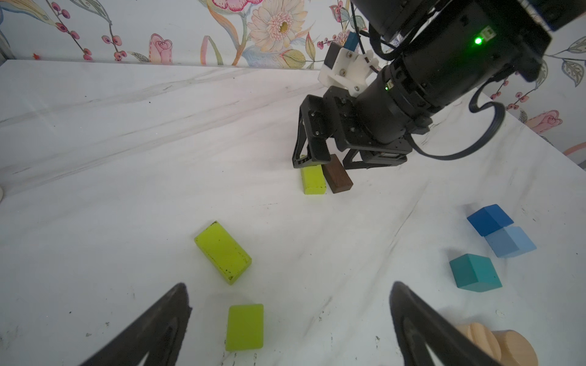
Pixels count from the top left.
hey which is nearer the gripper tips, the yellow-green block at [220, 248] or the dark blue block at [489, 219]? -> The yellow-green block
In a straight line, how far is the light blue block at [509, 242] from the fingertips? -> 34.1 centimetres
The gripper tips — how far from the teal block at [473, 270]? -> 25.8 centimetres
